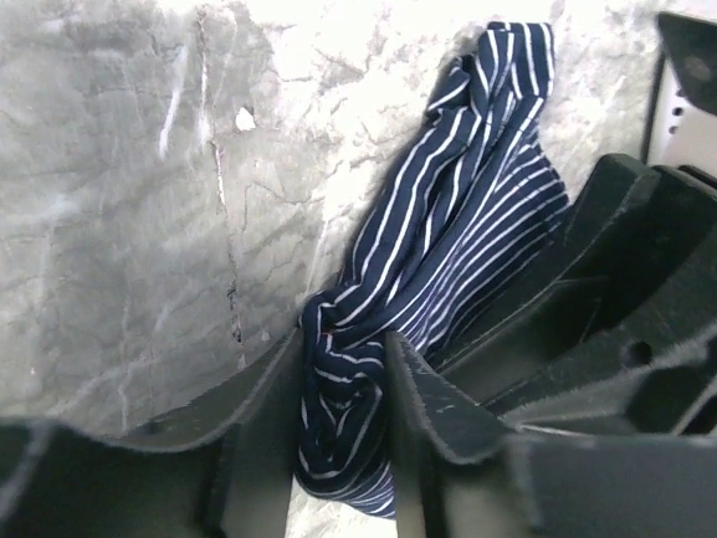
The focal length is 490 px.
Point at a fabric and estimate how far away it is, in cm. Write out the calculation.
Position in the image: (471, 201)
Opposite edges: (305, 487), (552, 53)
Apparent size = sqrt((552 - 305)^2 + (487 - 53)^2) = 499 px
True size ≈ 18.4 cm
Distance = focal length * true size / apparent size = 490 * 18.4 / 499 = 18.1 cm
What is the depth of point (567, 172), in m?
0.254
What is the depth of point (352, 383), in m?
0.151
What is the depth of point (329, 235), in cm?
15.2
